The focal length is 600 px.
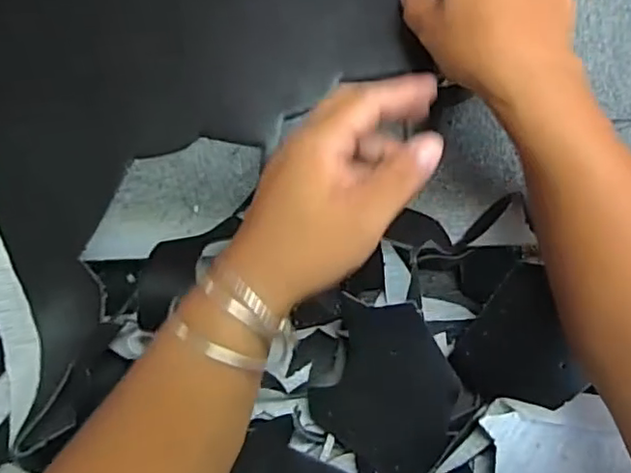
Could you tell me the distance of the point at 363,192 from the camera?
28.4 cm

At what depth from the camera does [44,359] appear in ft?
1.398

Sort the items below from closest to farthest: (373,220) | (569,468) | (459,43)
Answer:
1. (373,220)
2. (459,43)
3. (569,468)

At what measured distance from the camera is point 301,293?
289mm

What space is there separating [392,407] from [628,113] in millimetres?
276

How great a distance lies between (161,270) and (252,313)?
0.360ft

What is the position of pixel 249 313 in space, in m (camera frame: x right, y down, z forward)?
(-0.029, 0.037, 0.286)

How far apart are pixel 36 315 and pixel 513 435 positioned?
342 millimetres

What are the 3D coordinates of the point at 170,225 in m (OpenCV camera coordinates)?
(-0.097, -0.006, 0.430)

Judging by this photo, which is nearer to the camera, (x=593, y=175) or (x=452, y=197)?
(x=593, y=175)

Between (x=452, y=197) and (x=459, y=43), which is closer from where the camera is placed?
(x=459, y=43)

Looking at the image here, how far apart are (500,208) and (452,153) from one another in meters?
0.052

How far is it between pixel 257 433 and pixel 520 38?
305 millimetres

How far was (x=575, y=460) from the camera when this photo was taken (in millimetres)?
404

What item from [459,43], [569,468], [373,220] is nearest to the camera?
[373,220]

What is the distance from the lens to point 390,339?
42.6 centimetres

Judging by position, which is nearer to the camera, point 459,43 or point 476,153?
point 459,43

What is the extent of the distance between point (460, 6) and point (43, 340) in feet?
1.132

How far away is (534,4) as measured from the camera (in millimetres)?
328

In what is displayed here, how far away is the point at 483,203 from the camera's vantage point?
41.9 cm

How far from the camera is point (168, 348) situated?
0.983ft

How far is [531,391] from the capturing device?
1.385 ft

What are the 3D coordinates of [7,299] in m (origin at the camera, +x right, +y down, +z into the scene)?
(-0.205, 0.045, 0.432)
